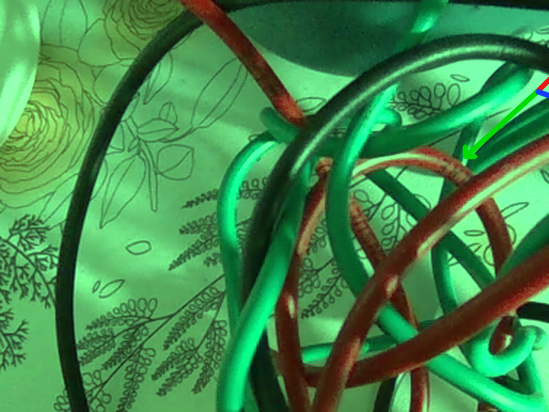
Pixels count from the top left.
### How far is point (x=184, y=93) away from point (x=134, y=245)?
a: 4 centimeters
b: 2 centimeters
a

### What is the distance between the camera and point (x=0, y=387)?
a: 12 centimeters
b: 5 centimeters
a

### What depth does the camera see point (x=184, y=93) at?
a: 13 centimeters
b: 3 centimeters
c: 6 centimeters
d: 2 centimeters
a

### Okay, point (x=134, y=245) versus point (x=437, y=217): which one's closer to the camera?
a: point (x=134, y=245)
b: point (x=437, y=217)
b

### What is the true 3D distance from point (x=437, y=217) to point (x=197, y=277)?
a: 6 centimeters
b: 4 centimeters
a

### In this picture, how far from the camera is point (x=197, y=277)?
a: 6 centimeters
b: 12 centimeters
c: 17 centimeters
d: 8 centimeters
b

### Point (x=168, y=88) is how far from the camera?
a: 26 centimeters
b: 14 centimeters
b

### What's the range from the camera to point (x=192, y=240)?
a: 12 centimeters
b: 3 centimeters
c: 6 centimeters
a

